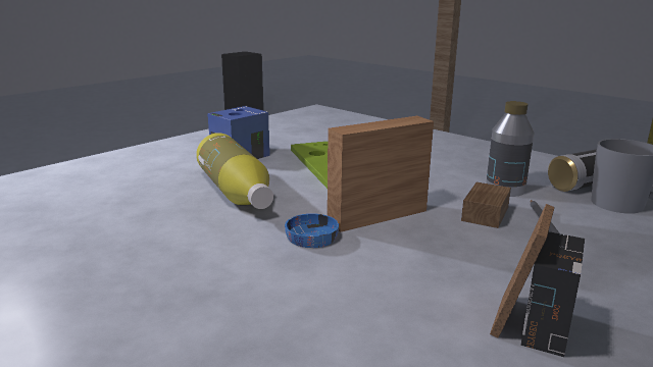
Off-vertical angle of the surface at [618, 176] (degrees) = 4 deg
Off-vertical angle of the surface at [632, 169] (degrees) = 3 deg
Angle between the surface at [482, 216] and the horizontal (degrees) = 90 deg
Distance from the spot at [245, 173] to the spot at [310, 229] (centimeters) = 11.7cm
